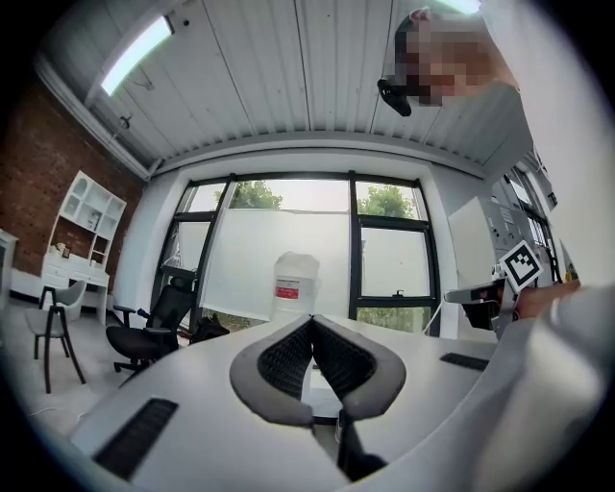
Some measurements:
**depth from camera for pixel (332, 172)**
1.8m

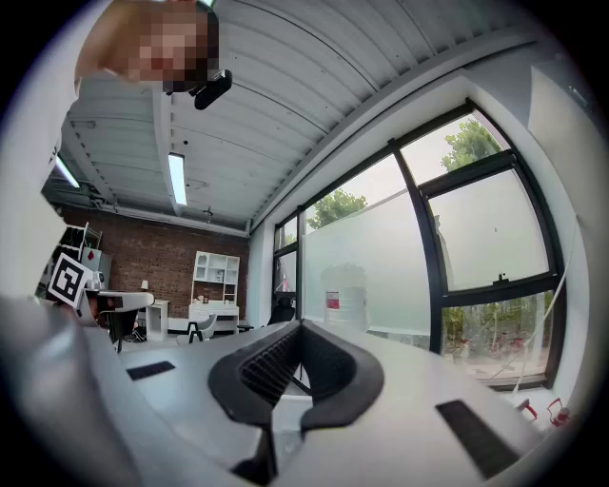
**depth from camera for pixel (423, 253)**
0.9m

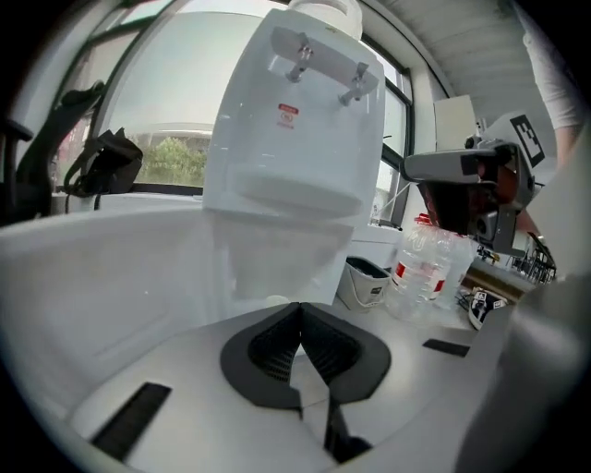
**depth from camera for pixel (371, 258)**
0.9m

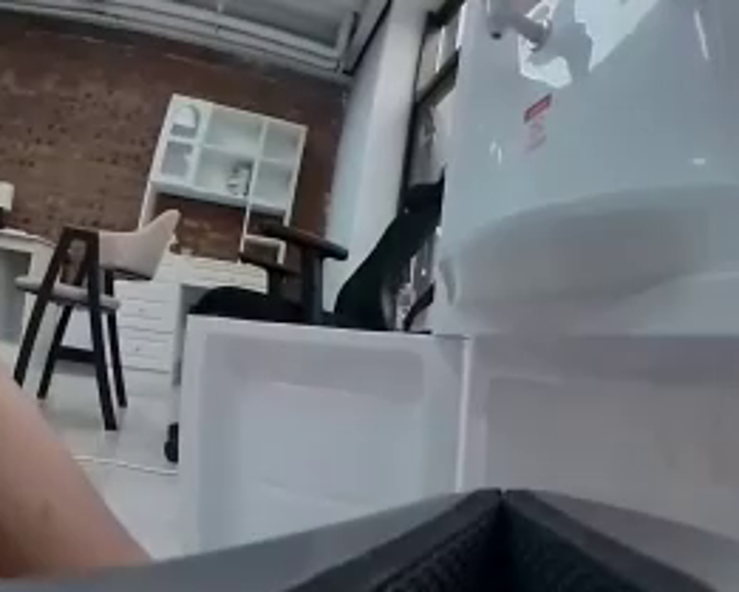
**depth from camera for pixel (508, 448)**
0.3m

